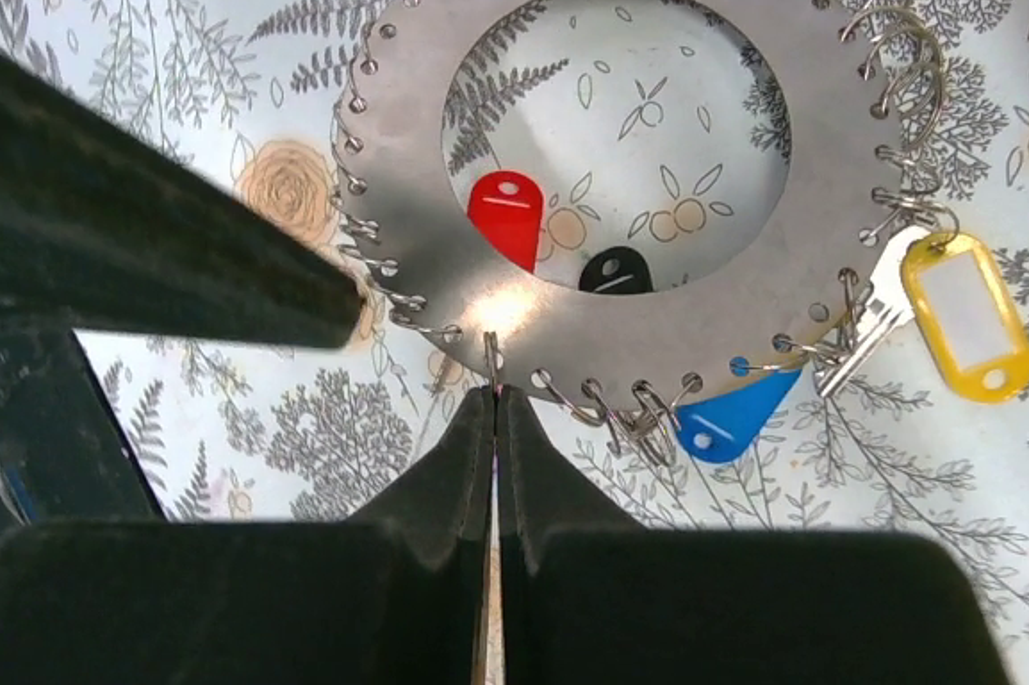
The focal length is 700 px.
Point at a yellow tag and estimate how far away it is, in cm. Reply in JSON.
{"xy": [969, 318], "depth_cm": 18.7}
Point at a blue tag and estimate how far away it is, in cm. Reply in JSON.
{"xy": [723, 425], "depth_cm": 18.5}
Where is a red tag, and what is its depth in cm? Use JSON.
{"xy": [505, 207], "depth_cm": 20.6}
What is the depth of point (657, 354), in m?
0.160
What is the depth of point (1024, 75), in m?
0.175
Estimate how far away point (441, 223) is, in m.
0.171
